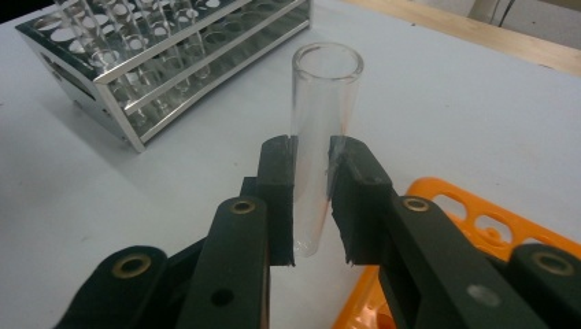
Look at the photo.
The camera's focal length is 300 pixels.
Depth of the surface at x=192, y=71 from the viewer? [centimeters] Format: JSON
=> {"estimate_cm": 24.2}
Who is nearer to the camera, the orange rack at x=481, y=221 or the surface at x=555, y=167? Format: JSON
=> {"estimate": "orange rack at x=481, y=221"}
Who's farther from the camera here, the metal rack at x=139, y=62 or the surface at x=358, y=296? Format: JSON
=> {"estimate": "metal rack at x=139, y=62"}
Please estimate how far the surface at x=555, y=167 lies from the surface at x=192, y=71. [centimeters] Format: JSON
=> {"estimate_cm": 29.7}
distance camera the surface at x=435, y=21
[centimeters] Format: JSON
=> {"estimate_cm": 40.3}
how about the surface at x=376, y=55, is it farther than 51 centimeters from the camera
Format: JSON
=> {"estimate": false}
